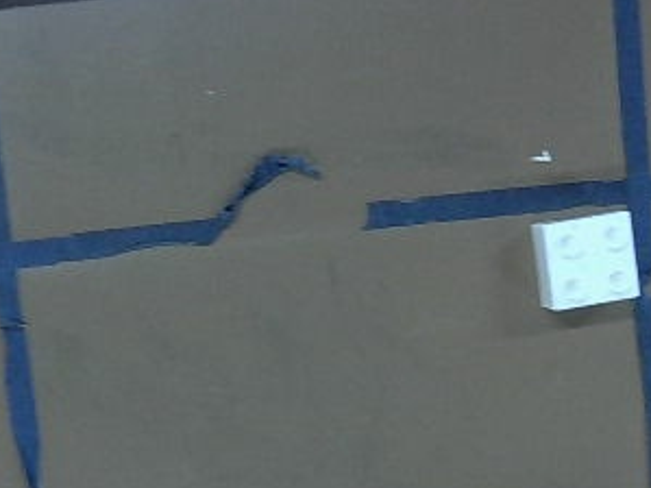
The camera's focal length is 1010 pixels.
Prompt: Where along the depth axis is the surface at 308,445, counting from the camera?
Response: 381 millimeters

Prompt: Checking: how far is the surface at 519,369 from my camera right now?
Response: 383 millimeters

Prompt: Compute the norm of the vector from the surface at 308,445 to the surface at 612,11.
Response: 197 millimeters

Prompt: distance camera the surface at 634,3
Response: 380 millimeters

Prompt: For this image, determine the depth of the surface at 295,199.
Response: 377 millimeters

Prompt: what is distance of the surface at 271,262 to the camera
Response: 378 millimeters

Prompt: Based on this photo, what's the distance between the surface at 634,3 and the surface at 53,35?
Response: 212 millimeters

